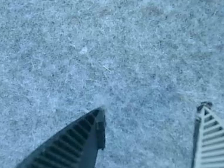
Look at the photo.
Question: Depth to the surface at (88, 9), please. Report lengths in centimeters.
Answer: 17.1 cm

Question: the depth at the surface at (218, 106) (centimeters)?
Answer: 14.5 cm

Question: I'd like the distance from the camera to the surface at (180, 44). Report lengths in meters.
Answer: 0.154 m

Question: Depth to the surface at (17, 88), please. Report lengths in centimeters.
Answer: 17.7 cm

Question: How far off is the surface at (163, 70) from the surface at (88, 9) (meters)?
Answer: 0.063 m

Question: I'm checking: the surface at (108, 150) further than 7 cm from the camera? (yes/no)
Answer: Yes

